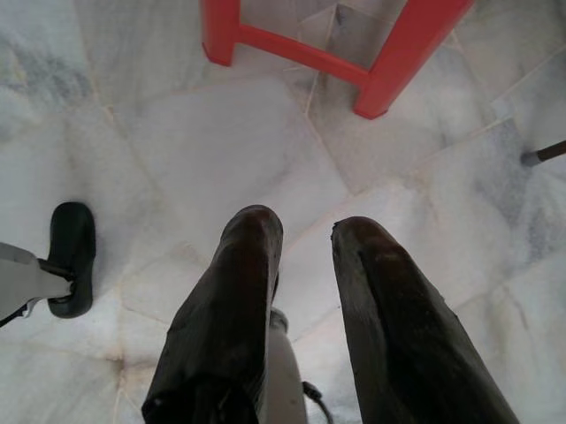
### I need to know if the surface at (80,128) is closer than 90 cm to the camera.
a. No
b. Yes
b

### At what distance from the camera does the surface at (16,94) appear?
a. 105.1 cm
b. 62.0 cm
b

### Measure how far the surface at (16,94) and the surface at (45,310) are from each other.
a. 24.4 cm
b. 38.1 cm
b

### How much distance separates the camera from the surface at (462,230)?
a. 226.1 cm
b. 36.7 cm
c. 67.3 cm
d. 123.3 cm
c

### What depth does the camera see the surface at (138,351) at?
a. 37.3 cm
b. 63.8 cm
b

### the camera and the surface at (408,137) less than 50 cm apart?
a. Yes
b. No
b

